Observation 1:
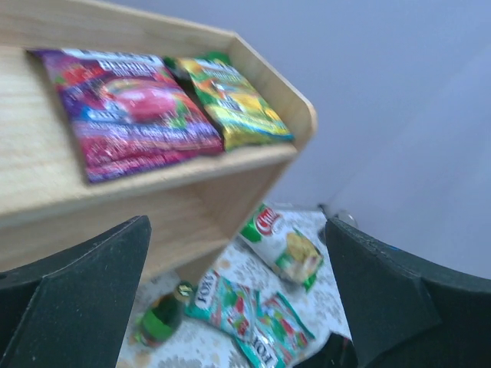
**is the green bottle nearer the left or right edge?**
left

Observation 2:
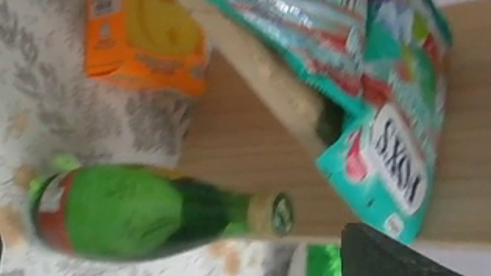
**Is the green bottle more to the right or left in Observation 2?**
left

